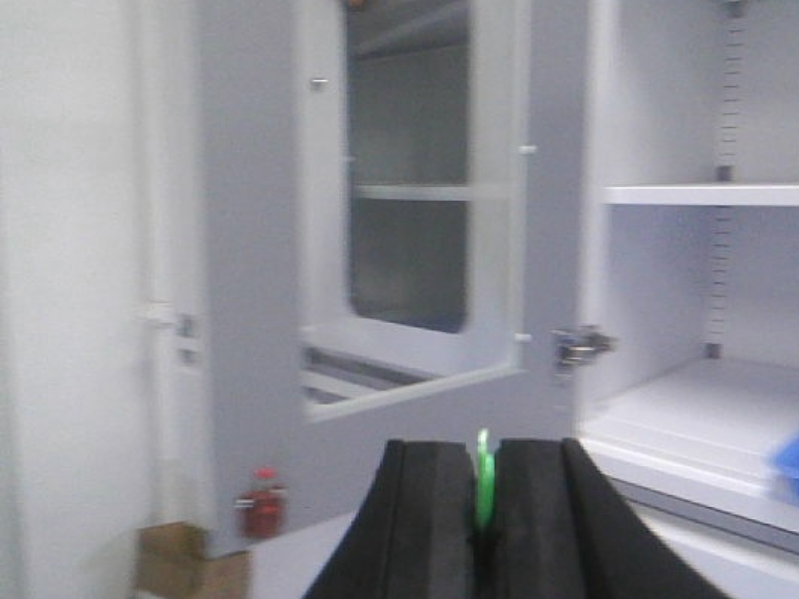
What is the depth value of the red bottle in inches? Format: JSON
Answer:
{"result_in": 21.7}
